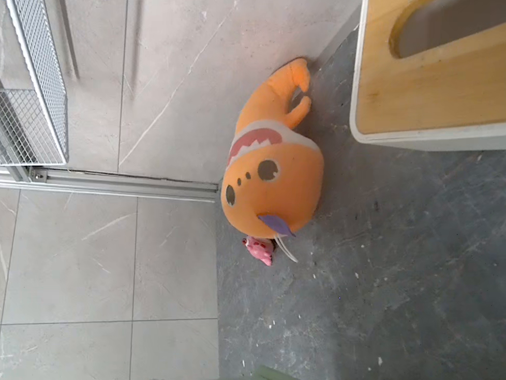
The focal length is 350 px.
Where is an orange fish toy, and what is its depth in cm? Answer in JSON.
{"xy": [271, 183], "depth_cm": 34.7}
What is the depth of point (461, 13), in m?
0.182
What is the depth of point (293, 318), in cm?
43.7
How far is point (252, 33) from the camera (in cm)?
40.8
